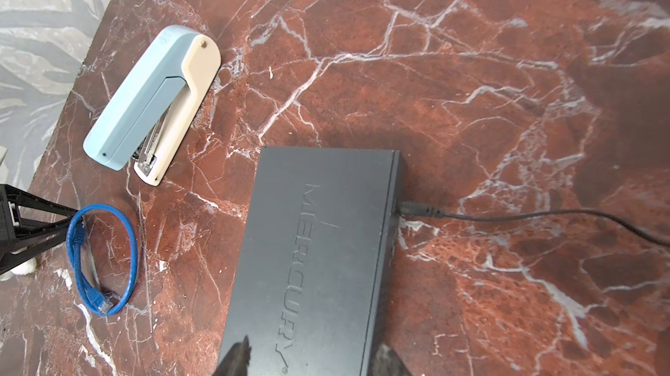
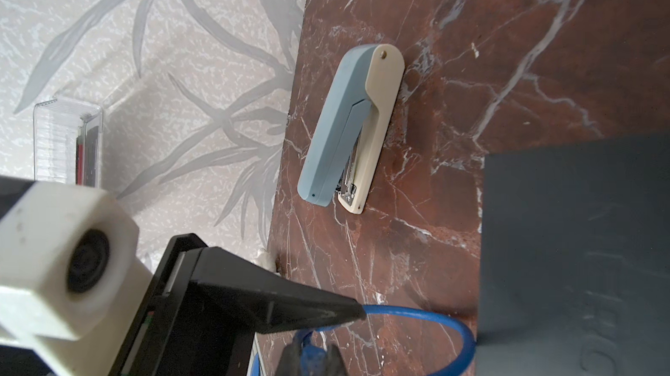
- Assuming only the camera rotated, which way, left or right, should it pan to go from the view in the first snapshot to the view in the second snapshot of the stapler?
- Left
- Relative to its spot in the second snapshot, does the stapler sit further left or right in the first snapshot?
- Left
